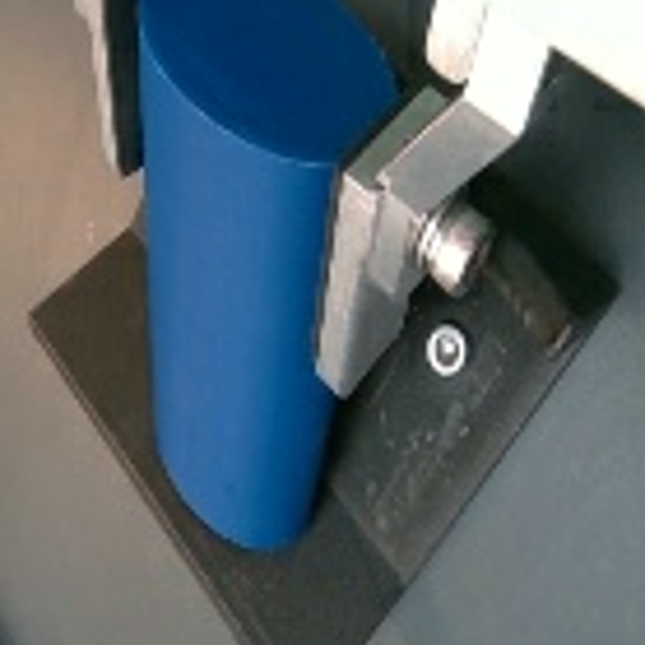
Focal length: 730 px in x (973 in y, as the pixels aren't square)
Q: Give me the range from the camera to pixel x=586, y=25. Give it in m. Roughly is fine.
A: 0.07 m
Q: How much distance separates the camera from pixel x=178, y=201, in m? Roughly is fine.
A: 0.13 m
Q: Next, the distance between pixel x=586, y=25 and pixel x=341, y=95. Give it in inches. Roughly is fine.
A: 2 in
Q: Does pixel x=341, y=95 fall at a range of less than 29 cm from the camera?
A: yep
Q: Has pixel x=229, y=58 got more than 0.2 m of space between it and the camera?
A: nope
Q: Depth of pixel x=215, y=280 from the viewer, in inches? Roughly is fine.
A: 5 in
